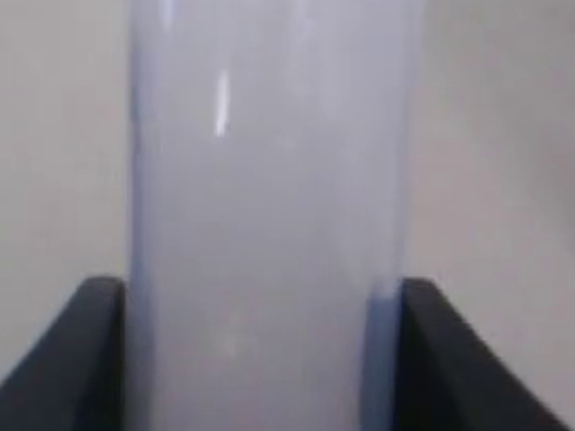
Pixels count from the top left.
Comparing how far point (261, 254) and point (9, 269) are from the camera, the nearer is point (261, 254).
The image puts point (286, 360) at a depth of 10.3 cm.
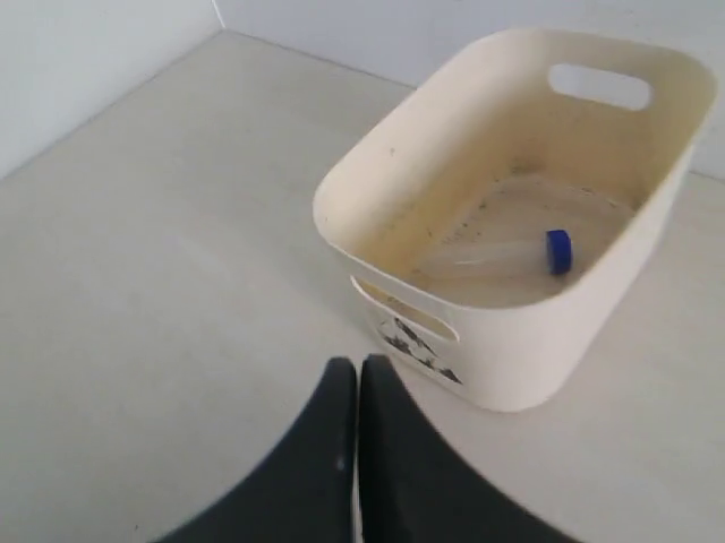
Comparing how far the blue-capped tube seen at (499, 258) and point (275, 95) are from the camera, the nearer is the blue-capped tube seen at (499, 258).
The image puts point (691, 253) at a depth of 43.6 cm.
